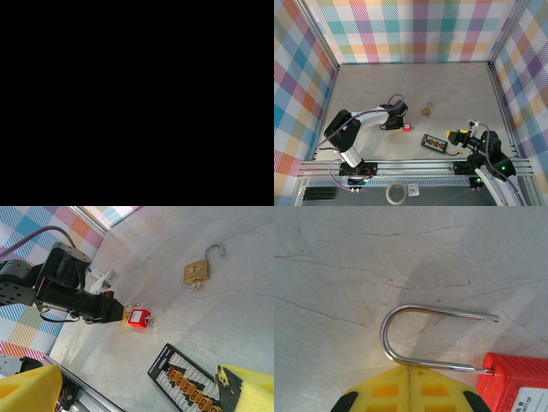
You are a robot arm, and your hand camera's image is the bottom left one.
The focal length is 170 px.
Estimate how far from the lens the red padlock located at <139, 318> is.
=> 37.5 centimeters
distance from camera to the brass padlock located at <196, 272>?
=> 32.2 centimeters
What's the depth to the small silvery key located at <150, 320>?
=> 37.8 centimeters
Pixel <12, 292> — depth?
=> 27.7 centimeters
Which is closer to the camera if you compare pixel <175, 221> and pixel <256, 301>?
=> Pixel <256, 301>
